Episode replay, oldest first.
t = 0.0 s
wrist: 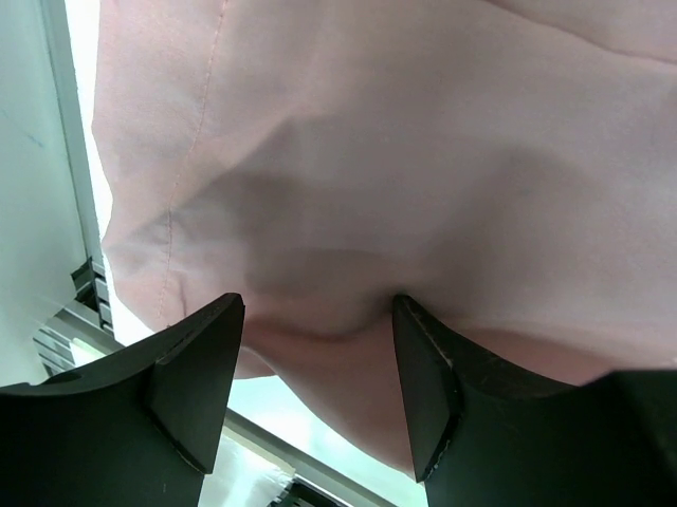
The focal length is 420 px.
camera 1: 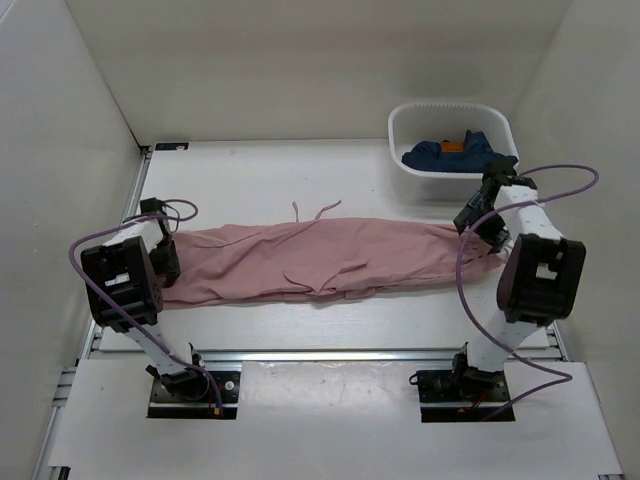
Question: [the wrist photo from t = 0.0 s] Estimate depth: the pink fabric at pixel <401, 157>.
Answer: approx. 11.6 centimetres

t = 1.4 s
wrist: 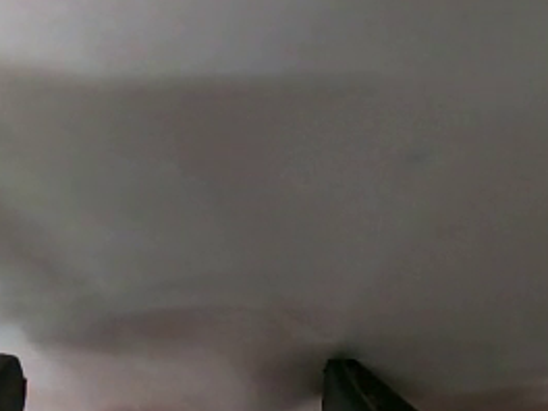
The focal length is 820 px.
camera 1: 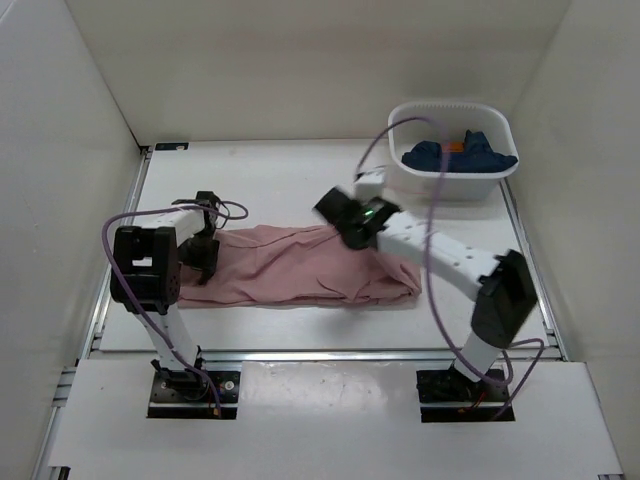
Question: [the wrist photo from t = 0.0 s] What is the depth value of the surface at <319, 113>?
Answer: approx. 11.7 centimetres

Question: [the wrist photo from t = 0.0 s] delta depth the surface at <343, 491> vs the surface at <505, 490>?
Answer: approx. 23.5 centimetres

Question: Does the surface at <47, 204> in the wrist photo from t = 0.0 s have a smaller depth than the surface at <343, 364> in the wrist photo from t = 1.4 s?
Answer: nope

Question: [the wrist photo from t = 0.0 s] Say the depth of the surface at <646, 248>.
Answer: approx. 10.4 centimetres

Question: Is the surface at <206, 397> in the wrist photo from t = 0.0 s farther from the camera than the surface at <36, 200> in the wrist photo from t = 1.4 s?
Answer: nope

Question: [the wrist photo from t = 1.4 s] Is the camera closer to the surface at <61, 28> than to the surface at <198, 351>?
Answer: yep

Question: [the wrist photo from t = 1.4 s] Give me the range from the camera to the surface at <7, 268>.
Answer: approx. 14.6 centimetres

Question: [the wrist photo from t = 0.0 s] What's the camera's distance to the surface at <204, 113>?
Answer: approx. 13.3 centimetres

